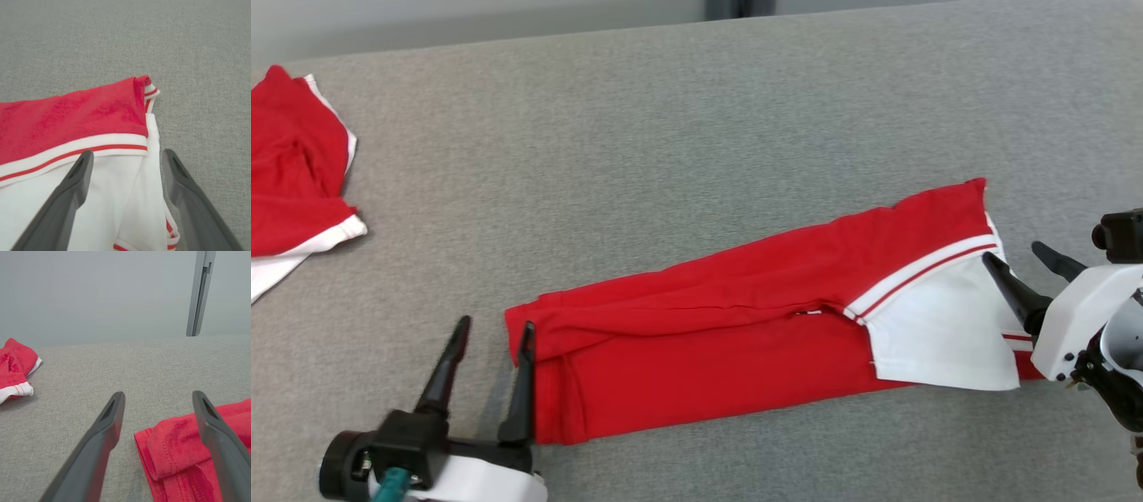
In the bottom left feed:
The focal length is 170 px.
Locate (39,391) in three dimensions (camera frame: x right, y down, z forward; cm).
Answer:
(-12.0, 2.2, 26.9)

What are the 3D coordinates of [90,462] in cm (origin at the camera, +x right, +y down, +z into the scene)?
(-1.3, 3.3, 6.7)

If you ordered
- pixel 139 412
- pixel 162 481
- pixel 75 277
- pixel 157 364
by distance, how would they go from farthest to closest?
pixel 75 277 > pixel 157 364 > pixel 139 412 > pixel 162 481

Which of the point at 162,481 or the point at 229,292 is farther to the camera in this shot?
the point at 229,292

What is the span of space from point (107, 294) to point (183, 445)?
0.59m

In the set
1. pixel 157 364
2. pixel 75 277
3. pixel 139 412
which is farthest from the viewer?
pixel 75 277

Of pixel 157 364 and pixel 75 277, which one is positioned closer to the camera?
pixel 157 364

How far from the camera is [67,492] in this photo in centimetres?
5.7

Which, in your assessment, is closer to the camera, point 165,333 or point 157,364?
point 157,364

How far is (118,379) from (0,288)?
0.56m

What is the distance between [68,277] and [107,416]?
2.019ft

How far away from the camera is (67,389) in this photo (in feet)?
0.86

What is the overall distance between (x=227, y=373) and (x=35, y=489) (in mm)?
282

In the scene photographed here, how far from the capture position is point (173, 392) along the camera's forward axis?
0.23 metres

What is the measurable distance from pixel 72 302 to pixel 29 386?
1.516 ft

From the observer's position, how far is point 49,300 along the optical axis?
620mm

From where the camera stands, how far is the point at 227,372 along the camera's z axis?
0.839ft

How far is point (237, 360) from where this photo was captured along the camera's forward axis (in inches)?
11.12

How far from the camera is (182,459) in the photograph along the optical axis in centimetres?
13.0

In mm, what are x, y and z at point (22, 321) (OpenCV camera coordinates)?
(-343, -185, 657)

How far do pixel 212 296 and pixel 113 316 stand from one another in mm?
384

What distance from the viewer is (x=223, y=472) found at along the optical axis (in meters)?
0.06

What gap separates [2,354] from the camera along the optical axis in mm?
326
